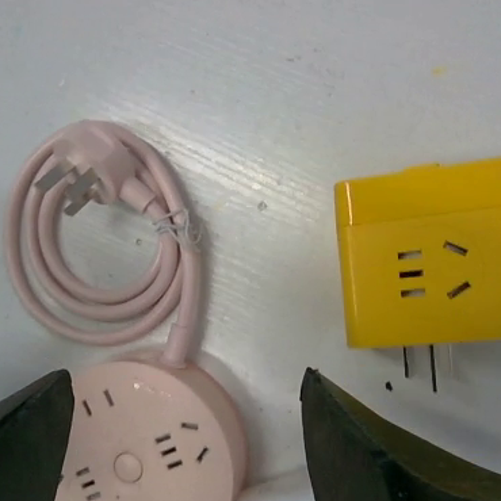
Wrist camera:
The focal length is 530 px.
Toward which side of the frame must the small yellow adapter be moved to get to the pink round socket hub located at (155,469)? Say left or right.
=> Left
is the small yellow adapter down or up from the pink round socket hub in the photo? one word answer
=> Up
